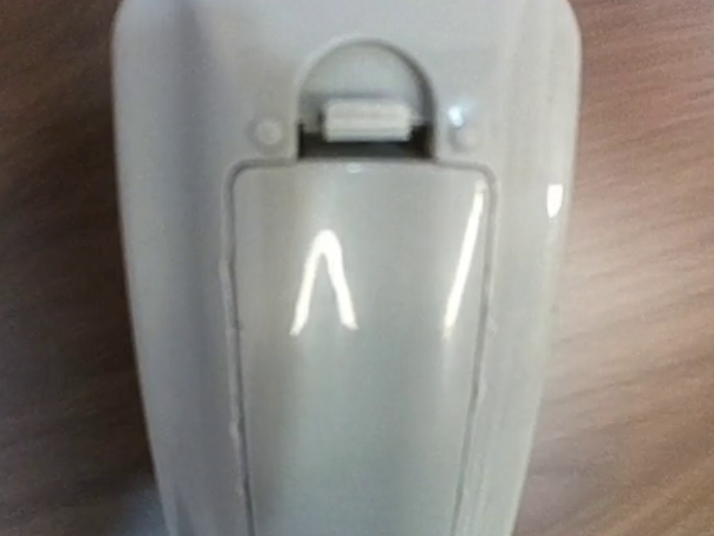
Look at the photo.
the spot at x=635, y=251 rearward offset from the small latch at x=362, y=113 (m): 0.072
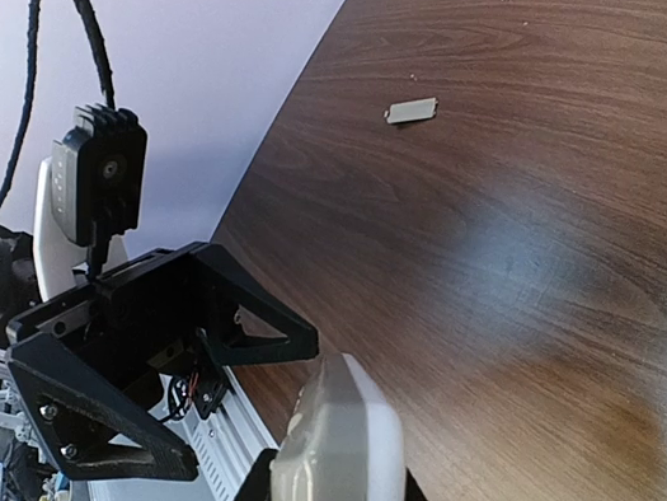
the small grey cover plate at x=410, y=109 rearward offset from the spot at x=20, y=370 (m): 0.309
